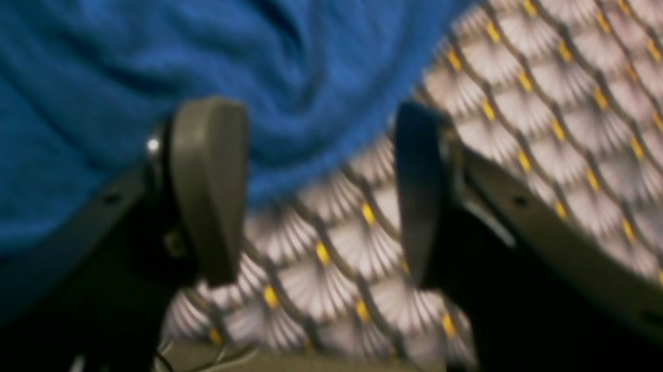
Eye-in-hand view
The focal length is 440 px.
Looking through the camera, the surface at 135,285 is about 0.080 metres away.
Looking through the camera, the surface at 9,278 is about 0.062 metres away.
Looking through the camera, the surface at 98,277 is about 0.069 metres away.
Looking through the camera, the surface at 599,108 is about 0.226 metres away.
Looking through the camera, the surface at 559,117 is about 0.223 metres away.
